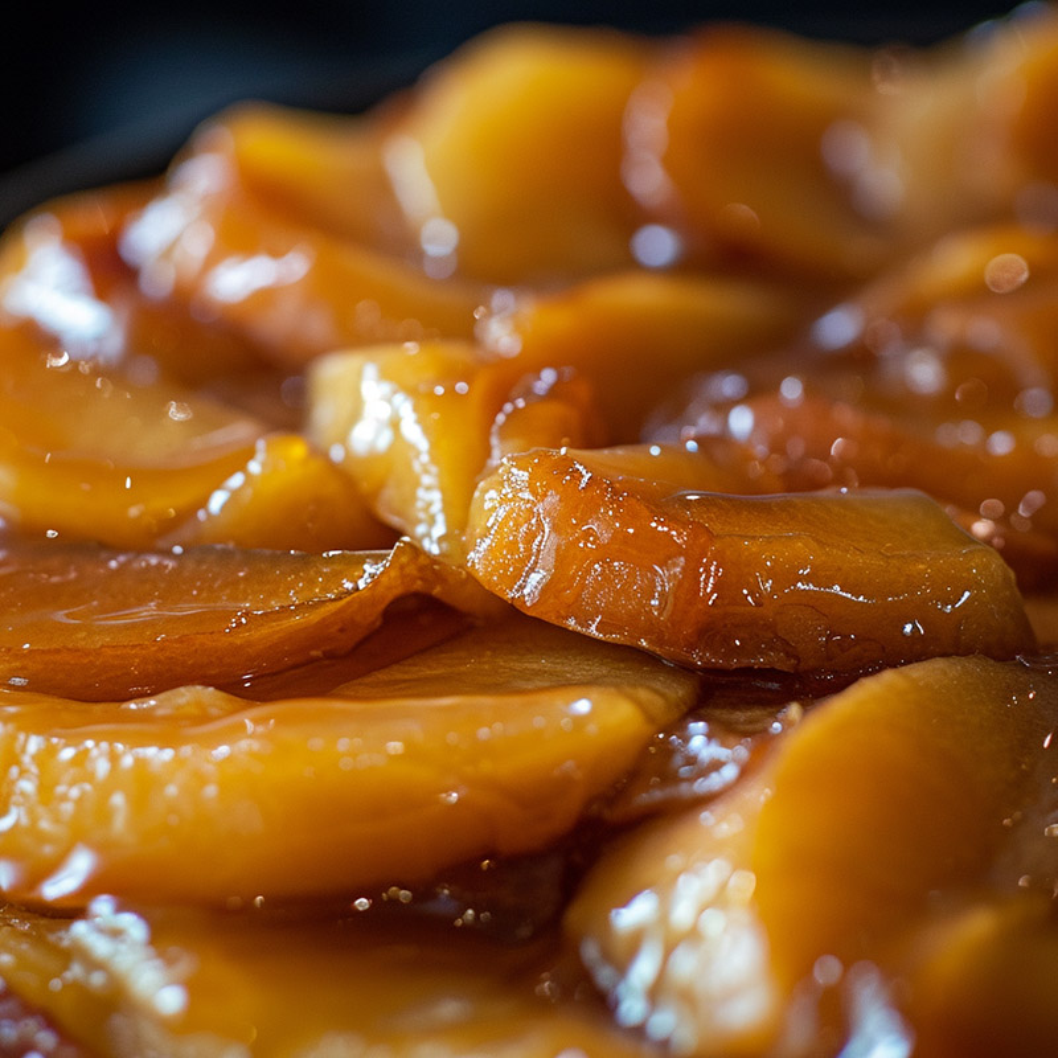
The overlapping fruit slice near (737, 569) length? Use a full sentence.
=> The physical length of the overlapping fruit slice near (737, 569) comes to roughly 5.0 centimeters.
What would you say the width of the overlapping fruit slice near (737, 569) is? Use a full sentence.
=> The estimated width of the overlapping fruit slice near (737, 569) is 1.5 centimeters.
